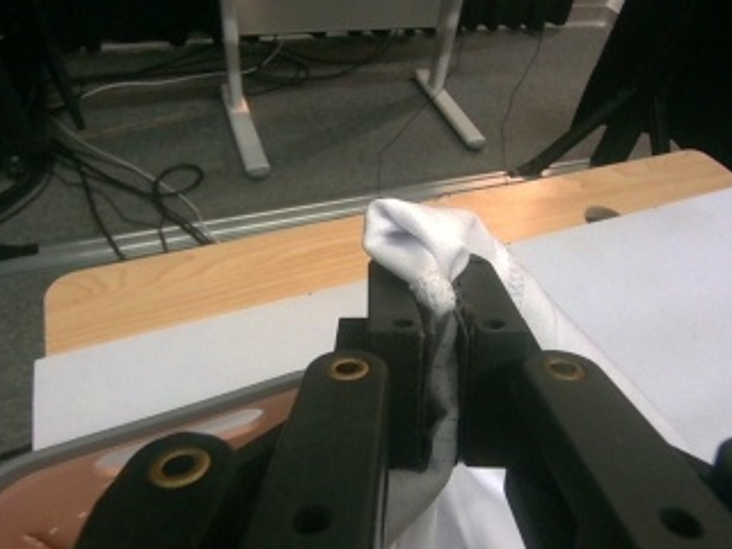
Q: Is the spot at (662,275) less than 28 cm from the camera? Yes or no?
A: No.
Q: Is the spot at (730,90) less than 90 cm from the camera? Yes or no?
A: No.
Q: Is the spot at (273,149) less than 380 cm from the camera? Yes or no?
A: Yes.
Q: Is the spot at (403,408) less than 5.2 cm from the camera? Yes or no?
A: No.
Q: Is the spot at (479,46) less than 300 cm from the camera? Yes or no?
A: Yes.
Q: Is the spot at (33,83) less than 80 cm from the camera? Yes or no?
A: No.
